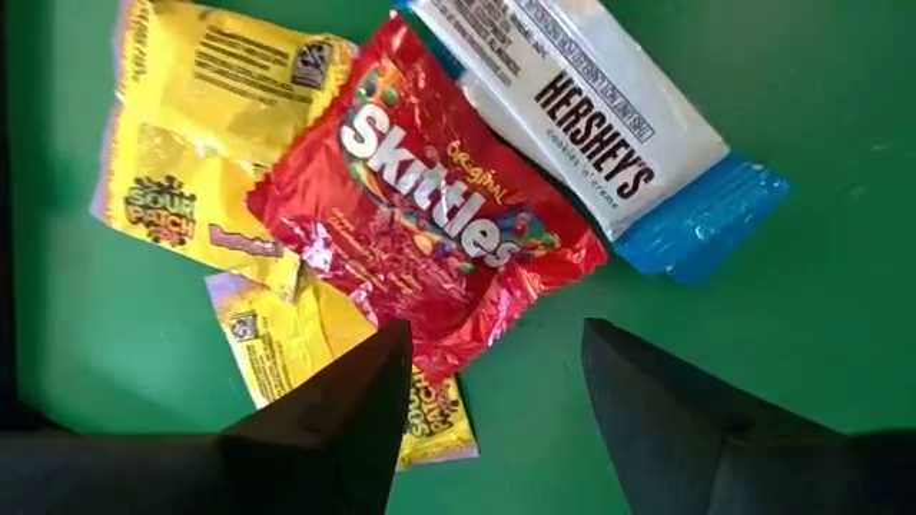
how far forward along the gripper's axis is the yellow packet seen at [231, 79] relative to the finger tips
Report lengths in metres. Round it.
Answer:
The yellow packet seen at [231, 79] is 0.04 metres ahead.
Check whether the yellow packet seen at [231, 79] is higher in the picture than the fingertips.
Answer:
Yes.
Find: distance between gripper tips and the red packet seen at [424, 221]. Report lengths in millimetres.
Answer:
37 millimetres away.
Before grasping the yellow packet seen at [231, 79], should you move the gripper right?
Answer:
No.
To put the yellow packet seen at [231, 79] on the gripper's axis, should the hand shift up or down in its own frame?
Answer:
To aim directly at the yellow packet seen at [231, 79], the end effector must shift, in its own frame, up.
